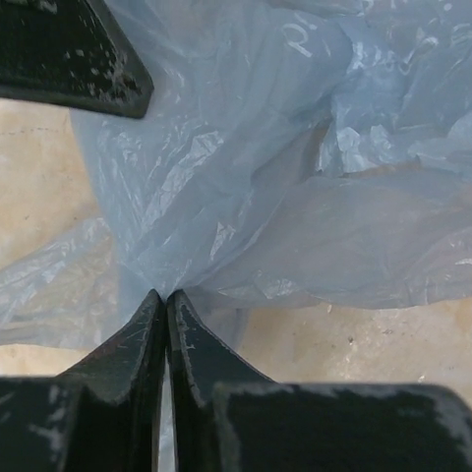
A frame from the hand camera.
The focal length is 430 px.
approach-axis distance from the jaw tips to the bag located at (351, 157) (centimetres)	6
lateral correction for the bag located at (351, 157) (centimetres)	right by 8
